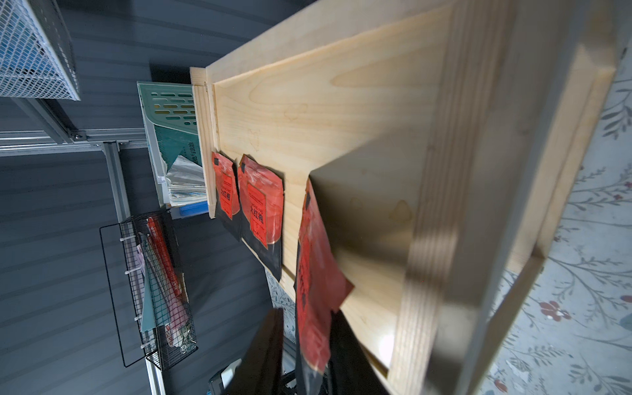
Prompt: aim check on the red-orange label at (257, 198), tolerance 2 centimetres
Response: No.

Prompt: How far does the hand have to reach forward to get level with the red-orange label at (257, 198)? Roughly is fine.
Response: Approximately 4 inches.

